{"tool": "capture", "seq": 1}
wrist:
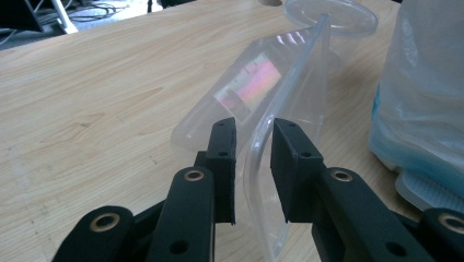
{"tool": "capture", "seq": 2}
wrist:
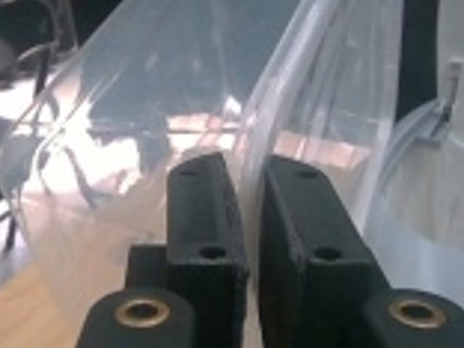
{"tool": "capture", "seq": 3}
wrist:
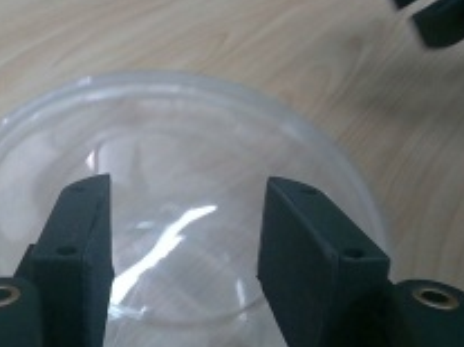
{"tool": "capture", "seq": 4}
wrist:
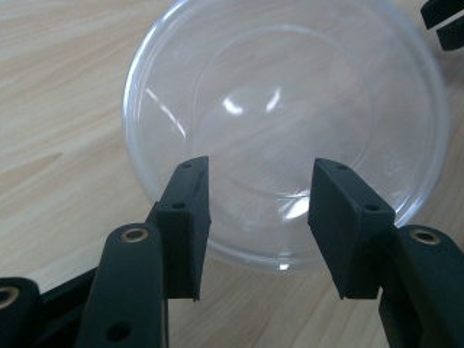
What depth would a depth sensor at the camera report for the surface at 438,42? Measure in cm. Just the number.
33.7
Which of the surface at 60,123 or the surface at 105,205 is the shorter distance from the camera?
surface at 105,205
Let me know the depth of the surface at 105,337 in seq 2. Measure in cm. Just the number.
6.6
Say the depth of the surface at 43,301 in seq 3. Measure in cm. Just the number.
7.1
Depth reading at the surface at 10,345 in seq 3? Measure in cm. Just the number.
5.6
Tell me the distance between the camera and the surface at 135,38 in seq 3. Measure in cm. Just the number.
30.1
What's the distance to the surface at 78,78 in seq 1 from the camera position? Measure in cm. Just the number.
29.1
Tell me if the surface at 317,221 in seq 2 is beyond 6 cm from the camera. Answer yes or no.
yes
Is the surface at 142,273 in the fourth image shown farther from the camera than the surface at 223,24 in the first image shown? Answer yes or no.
no
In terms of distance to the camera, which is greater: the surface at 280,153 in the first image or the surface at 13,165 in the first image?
surface at 13,165 in the first image
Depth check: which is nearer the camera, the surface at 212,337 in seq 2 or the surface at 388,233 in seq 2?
surface at 212,337 in seq 2
